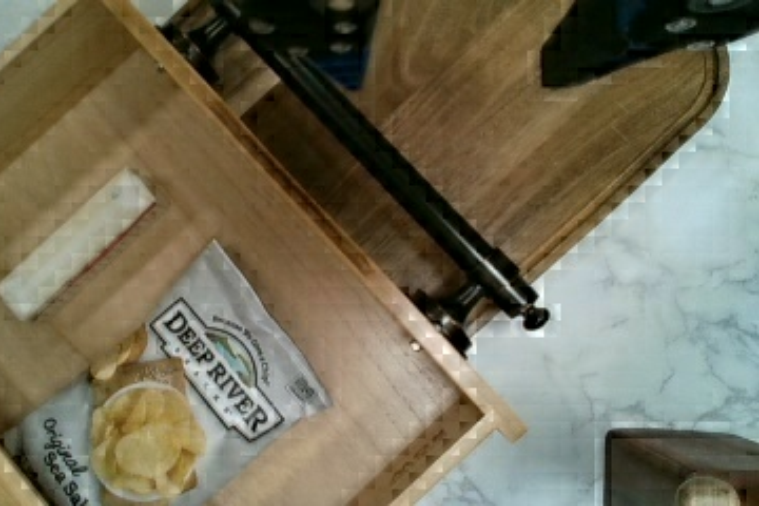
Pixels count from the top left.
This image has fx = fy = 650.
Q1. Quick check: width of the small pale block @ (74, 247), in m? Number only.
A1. 0.03

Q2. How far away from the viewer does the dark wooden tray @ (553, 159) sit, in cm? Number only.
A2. 44

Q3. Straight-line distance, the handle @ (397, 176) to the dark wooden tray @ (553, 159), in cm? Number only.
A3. 13

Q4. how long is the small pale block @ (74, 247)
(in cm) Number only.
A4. 12

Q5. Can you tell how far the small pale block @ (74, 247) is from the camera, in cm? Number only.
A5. 42

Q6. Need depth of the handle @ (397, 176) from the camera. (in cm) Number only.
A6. 38

